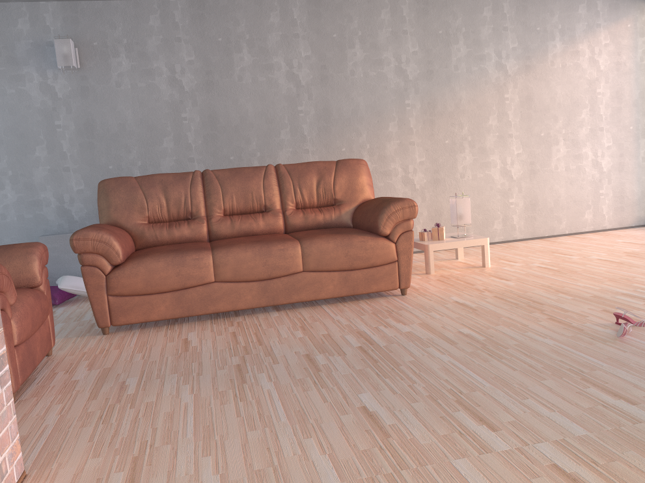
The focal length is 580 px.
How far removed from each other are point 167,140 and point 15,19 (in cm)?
153

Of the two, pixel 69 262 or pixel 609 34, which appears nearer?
pixel 69 262

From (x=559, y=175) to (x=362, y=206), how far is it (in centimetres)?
275

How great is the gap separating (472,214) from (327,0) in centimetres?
249

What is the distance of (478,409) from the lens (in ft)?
6.62

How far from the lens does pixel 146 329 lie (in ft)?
11.6

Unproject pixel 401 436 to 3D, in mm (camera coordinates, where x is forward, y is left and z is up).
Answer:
(1868, -257, -631)

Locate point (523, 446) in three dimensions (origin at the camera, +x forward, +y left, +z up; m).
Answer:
(1.73, -0.60, -0.62)

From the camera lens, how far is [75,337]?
3518 millimetres

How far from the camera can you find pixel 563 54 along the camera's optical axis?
230 inches

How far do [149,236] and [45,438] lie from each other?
2117 millimetres

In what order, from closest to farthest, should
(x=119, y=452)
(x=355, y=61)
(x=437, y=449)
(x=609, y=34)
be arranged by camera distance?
1. (x=437, y=449)
2. (x=119, y=452)
3. (x=355, y=61)
4. (x=609, y=34)

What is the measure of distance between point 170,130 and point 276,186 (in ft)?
4.51

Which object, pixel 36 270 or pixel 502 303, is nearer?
pixel 36 270

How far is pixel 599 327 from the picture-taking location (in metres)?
2.83

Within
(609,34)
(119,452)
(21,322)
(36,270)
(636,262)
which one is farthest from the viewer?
(609,34)

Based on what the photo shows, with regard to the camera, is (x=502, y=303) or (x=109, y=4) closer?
(x=502, y=303)

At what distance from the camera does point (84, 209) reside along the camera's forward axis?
5.02m

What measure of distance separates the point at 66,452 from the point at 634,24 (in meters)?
6.48

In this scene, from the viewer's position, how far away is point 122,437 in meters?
2.04

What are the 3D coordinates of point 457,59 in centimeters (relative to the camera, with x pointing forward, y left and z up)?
(562, -132, 178)

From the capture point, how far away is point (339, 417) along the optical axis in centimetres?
206

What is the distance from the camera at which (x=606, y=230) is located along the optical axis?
6.16m
